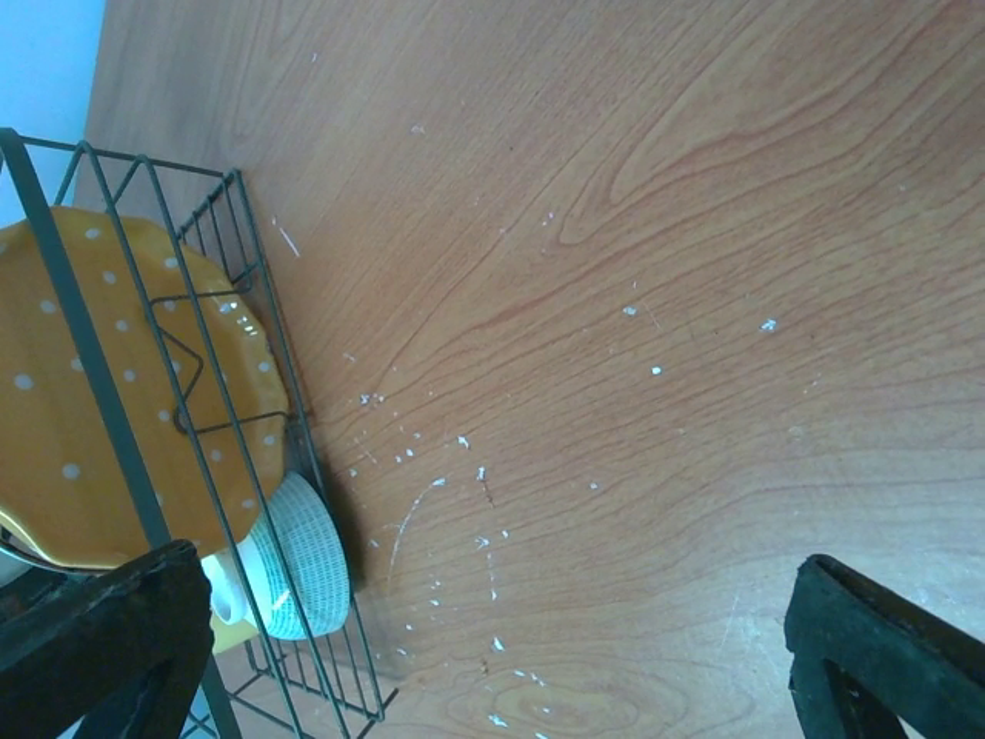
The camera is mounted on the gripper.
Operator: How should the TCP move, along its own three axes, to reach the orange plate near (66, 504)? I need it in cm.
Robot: left by 19.4 cm; down by 10.5 cm; forward by 13.6 cm
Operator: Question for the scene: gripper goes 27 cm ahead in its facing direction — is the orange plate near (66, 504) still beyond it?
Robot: no
